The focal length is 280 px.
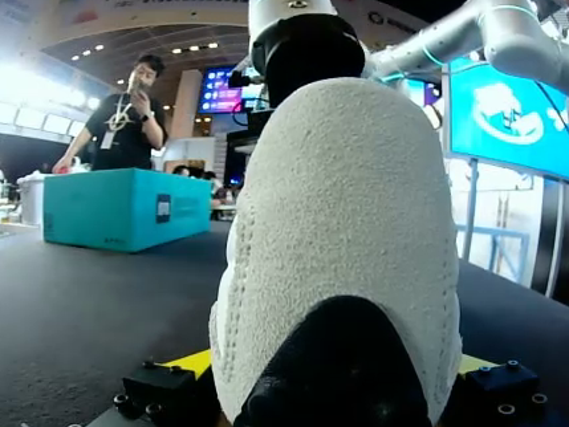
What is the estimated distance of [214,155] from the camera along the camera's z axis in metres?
6.144

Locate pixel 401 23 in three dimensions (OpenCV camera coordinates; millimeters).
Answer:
(3261, -6122, 6768)

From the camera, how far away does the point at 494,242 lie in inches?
97.81

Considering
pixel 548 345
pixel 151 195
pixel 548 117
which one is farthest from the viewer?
pixel 548 117

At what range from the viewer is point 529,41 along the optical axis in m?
0.254

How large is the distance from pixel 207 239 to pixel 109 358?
48.9 centimetres

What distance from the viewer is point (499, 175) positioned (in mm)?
2925

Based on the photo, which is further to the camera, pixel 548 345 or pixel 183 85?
pixel 183 85

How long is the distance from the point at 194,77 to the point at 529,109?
750.6cm

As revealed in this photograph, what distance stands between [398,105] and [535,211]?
2239mm

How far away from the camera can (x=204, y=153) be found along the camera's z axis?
6.055 m

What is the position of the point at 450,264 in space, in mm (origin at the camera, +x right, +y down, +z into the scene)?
(41, 12, 61)

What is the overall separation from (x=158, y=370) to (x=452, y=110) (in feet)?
5.497

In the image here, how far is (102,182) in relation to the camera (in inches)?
16.75

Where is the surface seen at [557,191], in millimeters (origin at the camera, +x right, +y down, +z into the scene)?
(1811, -220, 1220)

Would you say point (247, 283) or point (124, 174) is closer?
point (247, 283)

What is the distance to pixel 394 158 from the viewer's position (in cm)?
6.5

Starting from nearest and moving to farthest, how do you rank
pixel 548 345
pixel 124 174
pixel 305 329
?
pixel 305 329, pixel 548 345, pixel 124 174

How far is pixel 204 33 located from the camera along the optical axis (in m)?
6.091

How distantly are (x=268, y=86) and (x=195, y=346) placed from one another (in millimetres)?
190

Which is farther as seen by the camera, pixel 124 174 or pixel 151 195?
pixel 151 195

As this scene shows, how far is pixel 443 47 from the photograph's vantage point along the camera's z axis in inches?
15.53

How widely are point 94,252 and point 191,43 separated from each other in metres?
7.971
